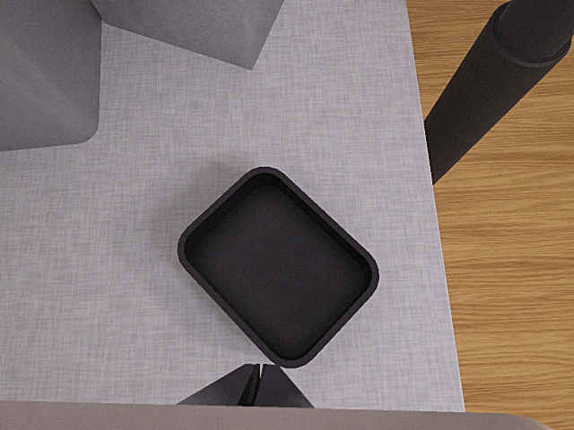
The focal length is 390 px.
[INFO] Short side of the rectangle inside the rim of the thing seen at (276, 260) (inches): 4.5 in
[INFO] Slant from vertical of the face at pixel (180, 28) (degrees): 0°
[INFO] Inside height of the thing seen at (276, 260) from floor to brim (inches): 1.4 in
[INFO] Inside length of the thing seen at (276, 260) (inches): 5.8 in
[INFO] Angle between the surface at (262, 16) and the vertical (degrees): 0°
